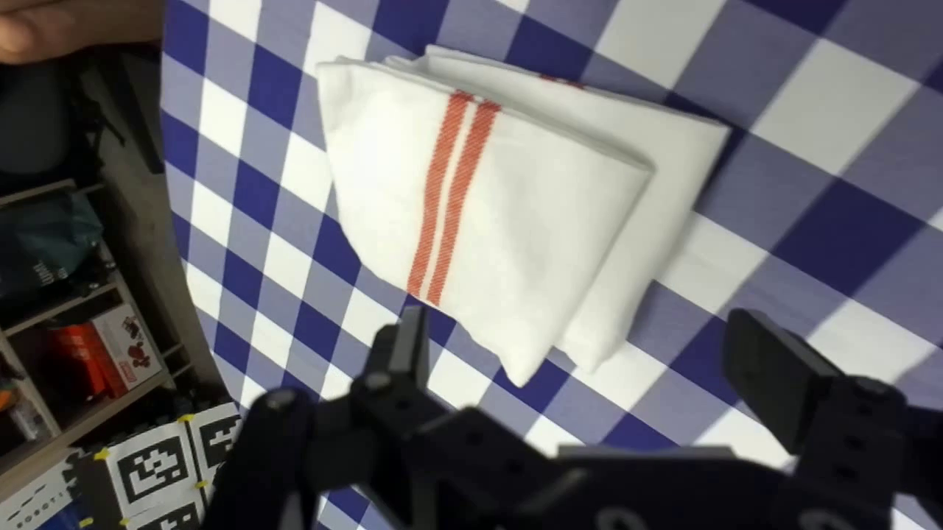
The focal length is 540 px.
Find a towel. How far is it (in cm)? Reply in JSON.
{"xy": [486, 196], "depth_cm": 28.9}
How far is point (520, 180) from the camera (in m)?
0.28
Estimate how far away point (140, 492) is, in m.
1.71
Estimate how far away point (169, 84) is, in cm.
40.6
